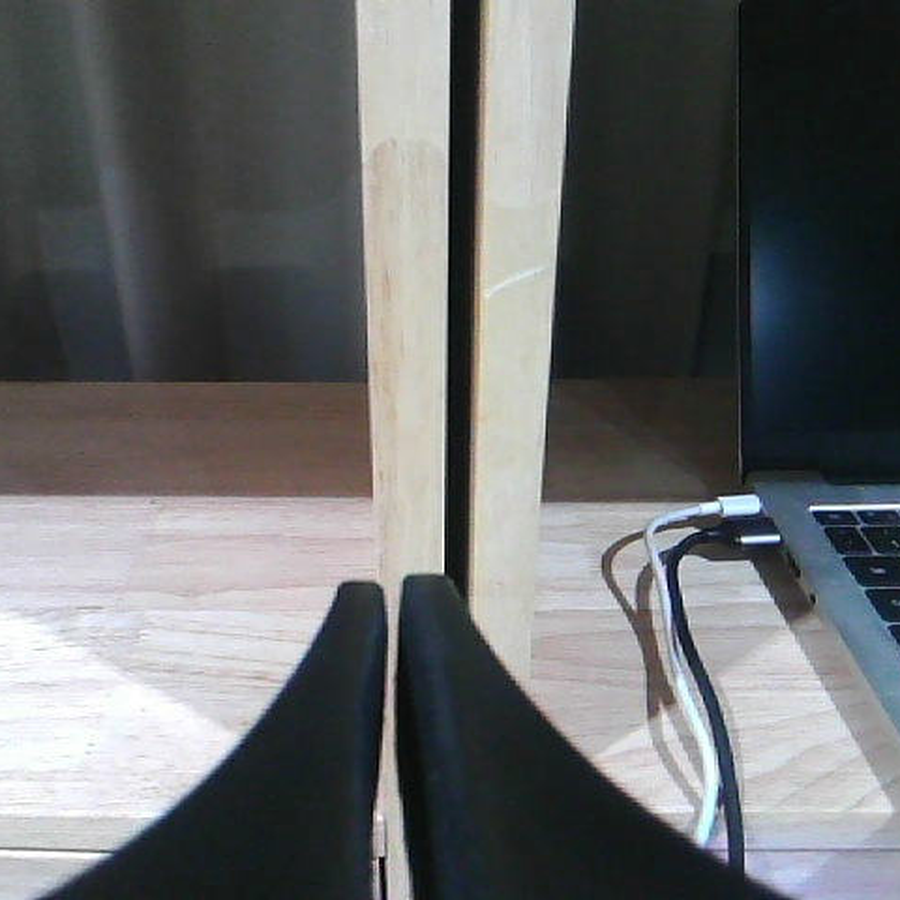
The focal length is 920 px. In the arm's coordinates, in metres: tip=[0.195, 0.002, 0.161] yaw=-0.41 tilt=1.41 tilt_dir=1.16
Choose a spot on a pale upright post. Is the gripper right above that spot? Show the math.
Pale upright post: at (514, 289)
Spot straight below the gripper: below the image
Offset right in the image ≈ 0.028 m
Offset up in the image ≈ 0.103 m
Image right, in the arm's axes = (cos(yaw), sin(yaw)) = (cos(-0.41), sin(-0.41)) = (0.917, -0.399)
Image up, in the arm's axes = (-sin(yaw), cos(yaw)) = (0.399, 0.917)
Move = offset right × image right + offset up × image up = 0.028 × (0.917, -0.399) + 0.103 × (0.399, 0.917) = (0.067, 0.083) m
New position = tip + move = (0.195, 0.002) + (0.067, 0.083) = (0.262, 0.085) m
Length of the move = √(0.067² + 0.083²) = 0.107 m
Lined up (within 0.02 m)? 0.107 ≥ 0.02, so no
